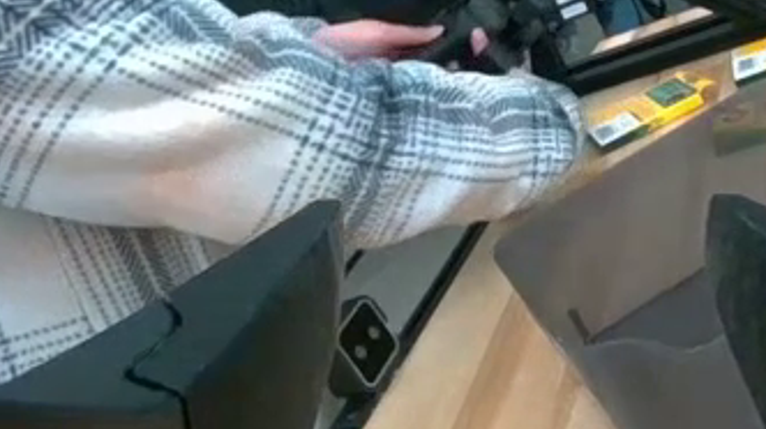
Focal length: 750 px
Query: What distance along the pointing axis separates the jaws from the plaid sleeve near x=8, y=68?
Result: Roughly 0.212 meters ahead of the tips.
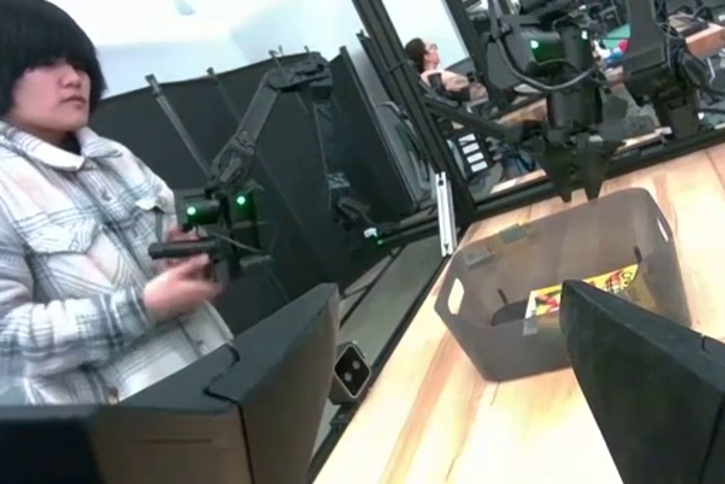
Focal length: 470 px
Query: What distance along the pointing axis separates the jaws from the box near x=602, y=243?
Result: Roughly 0.311 meters ahead of the tips.
